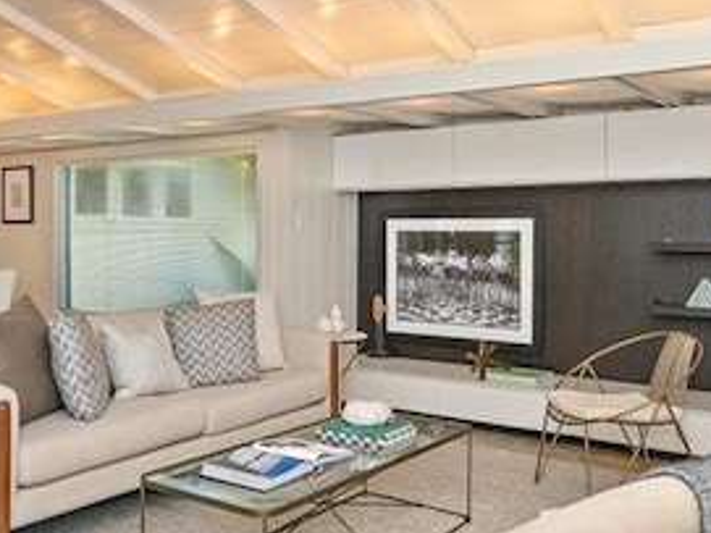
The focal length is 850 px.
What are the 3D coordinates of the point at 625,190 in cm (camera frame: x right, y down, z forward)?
(168, -48, 519)

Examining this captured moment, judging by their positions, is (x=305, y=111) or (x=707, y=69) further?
(x=305, y=111)

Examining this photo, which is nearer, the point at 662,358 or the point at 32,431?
the point at 32,431

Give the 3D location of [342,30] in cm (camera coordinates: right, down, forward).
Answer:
(-7, -132, 463)

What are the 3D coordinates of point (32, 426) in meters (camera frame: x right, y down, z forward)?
(-1.31, 0.64, 3.50)

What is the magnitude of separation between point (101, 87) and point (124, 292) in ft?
5.62

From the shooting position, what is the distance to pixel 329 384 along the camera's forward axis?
15.9 feet

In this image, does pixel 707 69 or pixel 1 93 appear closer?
pixel 707 69

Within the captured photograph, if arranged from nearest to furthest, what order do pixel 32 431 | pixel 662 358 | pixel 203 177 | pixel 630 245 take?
pixel 32 431 → pixel 662 358 → pixel 630 245 → pixel 203 177

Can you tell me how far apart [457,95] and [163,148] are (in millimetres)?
2965

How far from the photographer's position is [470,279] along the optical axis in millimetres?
5709

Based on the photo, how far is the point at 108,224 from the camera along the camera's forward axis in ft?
23.5

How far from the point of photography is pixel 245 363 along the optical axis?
4.53 metres

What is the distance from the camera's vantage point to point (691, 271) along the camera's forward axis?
16.3 ft

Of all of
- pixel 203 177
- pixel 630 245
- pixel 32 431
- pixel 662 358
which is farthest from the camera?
pixel 203 177

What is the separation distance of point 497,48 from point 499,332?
6.46 ft

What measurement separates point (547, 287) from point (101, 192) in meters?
3.88

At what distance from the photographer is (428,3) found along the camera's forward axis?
13.2 feet

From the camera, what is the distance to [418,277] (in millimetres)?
5924

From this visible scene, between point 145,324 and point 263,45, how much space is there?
6.20 ft

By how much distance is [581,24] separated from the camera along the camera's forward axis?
4127 millimetres

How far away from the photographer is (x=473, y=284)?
5.70m

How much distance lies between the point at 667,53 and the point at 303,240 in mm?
2927
